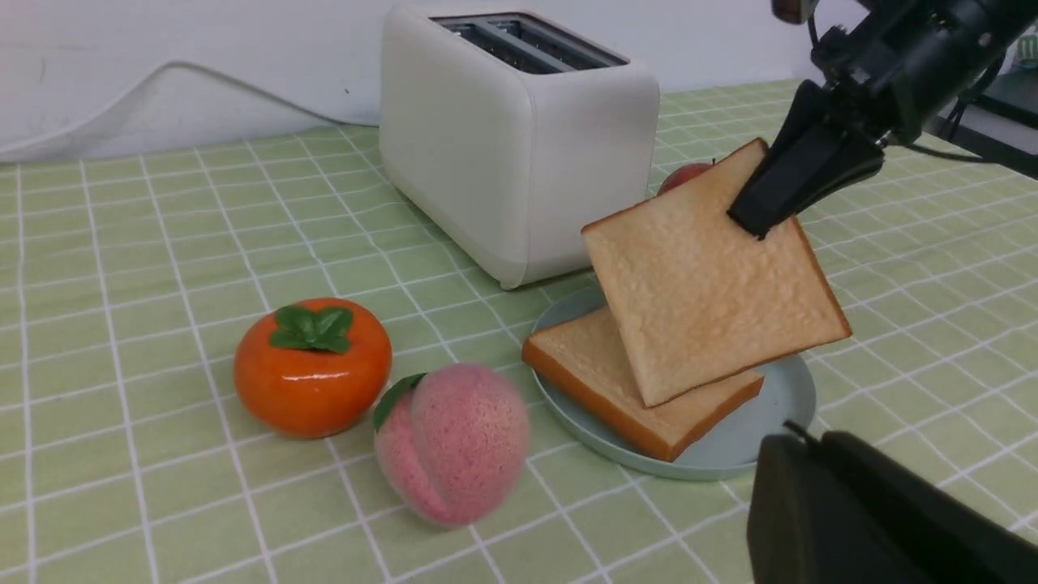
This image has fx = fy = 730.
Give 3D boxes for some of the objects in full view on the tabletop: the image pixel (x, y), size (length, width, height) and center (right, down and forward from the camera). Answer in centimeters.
- pink peach: [453, 444], [7.3, 5.4, 7.3], [-3.2, 8.5, 36.4] cm

